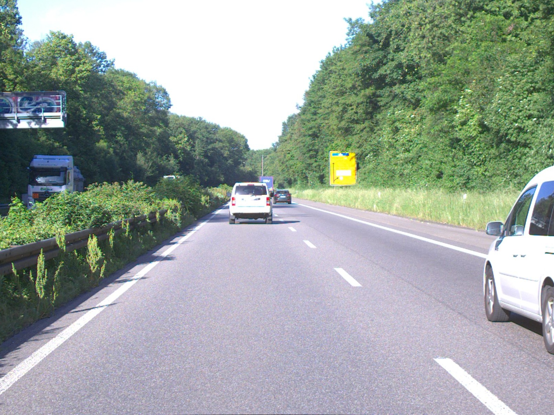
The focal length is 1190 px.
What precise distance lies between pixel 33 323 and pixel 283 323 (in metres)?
2.73

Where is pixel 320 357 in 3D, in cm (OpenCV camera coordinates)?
(39, 133, 1063)

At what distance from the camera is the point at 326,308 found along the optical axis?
1487 centimetres

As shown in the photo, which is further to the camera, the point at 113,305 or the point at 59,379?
the point at 113,305

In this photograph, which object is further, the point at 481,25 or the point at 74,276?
the point at 481,25

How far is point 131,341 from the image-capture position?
11632 millimetres

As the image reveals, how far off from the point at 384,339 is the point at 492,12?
52404mm

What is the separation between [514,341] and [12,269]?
5.85 m

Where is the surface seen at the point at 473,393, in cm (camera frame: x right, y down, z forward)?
(145, 136, 878)

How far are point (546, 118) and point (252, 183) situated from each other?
40.3ft

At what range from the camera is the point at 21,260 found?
14.8 m

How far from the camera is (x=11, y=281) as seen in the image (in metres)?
13.2

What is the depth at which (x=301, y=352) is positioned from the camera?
1092cm

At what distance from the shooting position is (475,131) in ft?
195

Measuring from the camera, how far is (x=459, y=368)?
10.1 meters

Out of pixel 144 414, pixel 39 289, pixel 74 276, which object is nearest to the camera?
pixel 144 414

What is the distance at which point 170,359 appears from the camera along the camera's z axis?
10451 mm

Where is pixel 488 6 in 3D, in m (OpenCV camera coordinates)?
(12.65, -11.97, 71.05)

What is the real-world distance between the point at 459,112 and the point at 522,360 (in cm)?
5233

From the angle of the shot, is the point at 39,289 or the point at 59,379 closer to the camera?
the point at 59,379

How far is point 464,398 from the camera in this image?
8.63 m

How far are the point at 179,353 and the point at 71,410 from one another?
281 cm

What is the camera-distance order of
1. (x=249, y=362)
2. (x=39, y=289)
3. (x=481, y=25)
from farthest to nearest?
(x=481, y=25)
(x=39, y=289)
(x=249, y=362)
